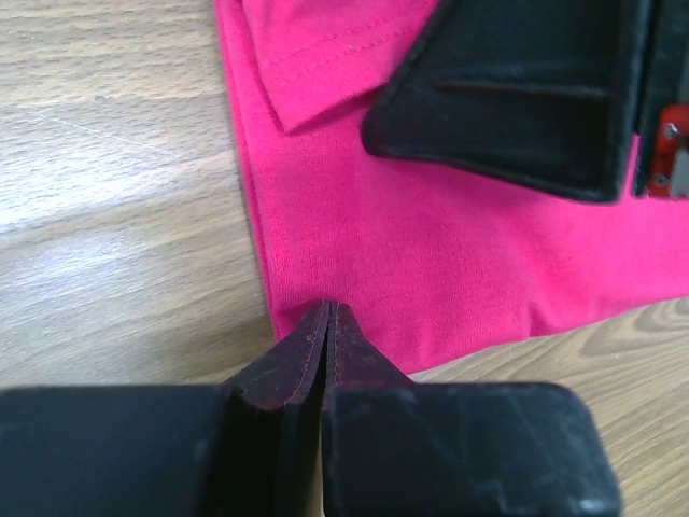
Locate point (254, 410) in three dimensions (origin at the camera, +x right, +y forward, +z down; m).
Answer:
(-0.009, 0.041, 0.014)

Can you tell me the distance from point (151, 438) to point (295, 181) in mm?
120

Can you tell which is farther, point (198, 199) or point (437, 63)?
point (198, 199)

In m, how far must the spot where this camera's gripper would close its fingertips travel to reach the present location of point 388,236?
0.035

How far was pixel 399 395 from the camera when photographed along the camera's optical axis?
3.3cm

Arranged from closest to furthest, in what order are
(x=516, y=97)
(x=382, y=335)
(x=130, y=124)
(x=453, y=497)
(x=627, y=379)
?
(x=453, y=497) < (x=516, y=97) < (x=130, y=124) < (x=382, y=335) < (x=627, y=379)

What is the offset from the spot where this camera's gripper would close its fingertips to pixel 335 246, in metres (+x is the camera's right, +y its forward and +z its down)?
(0.002, 0.001, -0.023)

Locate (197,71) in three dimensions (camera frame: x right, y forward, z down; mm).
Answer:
(-48, 134, -62)

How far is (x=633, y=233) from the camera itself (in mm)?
188

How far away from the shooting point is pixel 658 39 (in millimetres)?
73

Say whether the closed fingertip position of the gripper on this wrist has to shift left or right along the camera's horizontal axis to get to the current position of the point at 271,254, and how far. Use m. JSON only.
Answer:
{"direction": "left", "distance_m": 0.020}

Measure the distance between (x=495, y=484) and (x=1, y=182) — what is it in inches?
5.79

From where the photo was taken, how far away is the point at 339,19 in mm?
136

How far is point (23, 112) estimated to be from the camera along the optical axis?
12.0 centimetres

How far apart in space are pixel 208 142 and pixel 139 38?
0.118 ft

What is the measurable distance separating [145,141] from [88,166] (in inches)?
0.71

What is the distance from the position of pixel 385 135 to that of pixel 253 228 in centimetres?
5.4

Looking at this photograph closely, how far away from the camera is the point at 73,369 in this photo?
130mm

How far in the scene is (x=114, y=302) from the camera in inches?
5.18

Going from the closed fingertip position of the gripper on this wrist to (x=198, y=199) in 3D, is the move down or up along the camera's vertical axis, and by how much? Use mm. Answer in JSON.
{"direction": "up", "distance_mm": 37}

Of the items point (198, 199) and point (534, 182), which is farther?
point (198, 199)

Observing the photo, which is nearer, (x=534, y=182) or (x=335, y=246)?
(x=534, y=182)

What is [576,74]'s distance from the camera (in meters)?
0.088

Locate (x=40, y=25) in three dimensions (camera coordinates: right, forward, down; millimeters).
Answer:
(-88, 119, -68)

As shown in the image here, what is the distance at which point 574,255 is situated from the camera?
0.178m

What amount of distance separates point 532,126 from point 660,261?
14.4 centimetres

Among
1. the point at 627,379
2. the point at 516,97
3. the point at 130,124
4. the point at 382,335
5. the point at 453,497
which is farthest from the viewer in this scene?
the point at 627,379
